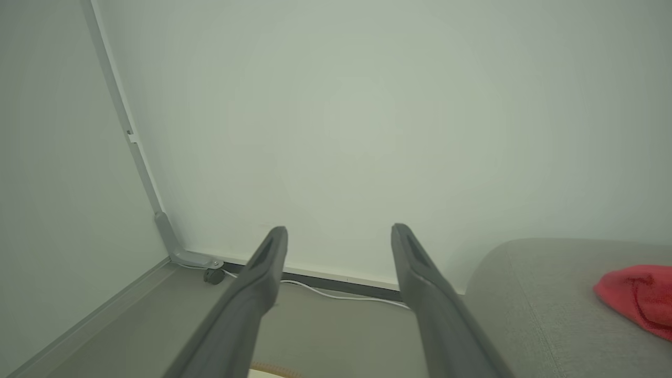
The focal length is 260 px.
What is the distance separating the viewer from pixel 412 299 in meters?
0.085

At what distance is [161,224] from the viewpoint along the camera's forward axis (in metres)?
0.877

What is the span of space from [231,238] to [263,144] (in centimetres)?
37.4

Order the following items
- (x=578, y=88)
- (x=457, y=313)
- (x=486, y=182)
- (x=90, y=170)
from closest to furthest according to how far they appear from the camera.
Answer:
(x=457, y=313) < (x=578, y=88) < (x=486, y=182) < (x=90, y=170)

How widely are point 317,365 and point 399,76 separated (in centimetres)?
67.5

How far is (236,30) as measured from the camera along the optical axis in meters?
0.571

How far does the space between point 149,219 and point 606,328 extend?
3.553 feet

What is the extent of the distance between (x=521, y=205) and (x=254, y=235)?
733mm

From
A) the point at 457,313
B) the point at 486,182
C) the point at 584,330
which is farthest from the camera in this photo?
the point at 486,182

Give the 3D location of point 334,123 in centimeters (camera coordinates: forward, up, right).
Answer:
(60.6, 19.9, -0.3)

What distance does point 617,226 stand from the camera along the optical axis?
20.76 inches

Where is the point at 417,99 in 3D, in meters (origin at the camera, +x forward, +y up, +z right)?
(0.533, 0.226, 0.168)

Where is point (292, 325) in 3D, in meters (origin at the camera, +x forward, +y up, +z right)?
(0.729, -0.327, -0.122)

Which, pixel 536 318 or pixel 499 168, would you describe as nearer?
pixel 536 318

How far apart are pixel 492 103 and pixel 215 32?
61.9 centimetres

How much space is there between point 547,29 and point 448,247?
0.478 metres

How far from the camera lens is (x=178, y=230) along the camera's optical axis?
94.1 centimetres

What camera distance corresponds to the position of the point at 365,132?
1.952ft

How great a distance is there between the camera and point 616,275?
0.887ft

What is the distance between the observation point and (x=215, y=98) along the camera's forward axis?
2.168 feet

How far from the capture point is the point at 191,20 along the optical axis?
1.925 feet

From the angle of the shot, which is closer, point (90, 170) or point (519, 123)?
point (519, 123)

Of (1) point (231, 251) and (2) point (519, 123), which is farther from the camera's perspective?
(1) point (231, 251)
